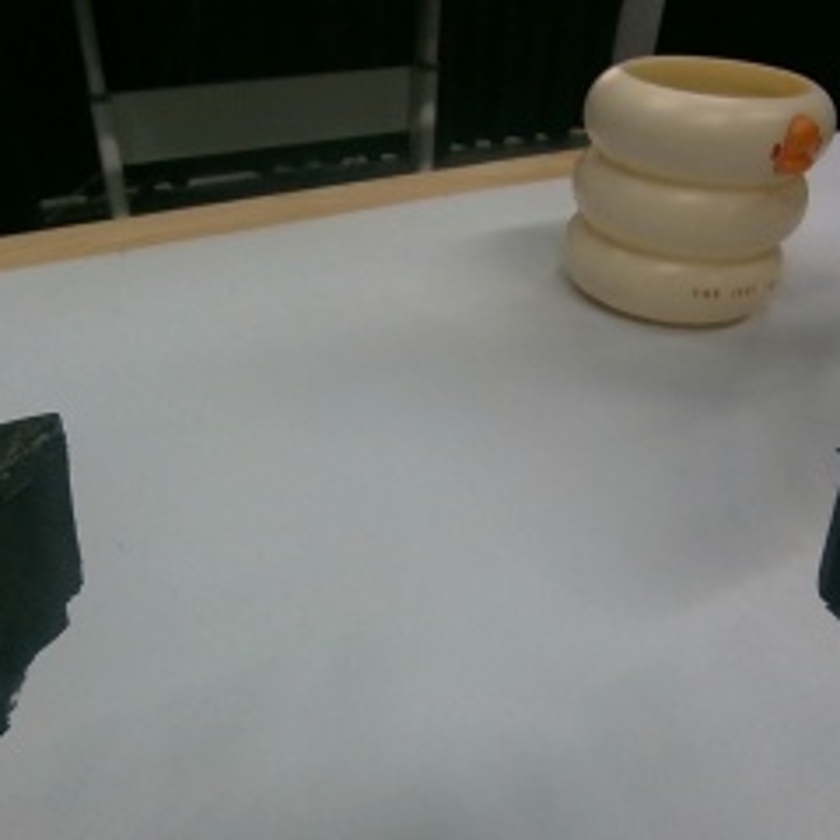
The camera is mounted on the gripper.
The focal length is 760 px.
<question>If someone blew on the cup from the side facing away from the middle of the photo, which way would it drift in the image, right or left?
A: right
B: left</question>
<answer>B</answer>
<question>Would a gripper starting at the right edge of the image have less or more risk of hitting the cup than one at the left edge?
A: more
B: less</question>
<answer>A</answer>
